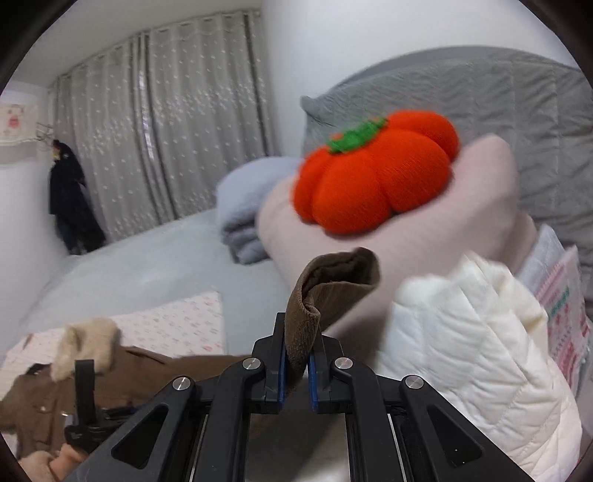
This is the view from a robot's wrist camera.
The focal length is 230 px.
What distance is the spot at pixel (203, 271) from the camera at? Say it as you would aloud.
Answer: sixty-seven centimetres
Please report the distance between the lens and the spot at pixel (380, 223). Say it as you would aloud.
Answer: thirty-two centimetres
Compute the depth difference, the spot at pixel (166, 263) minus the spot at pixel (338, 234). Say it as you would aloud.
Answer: forty-one centimetres
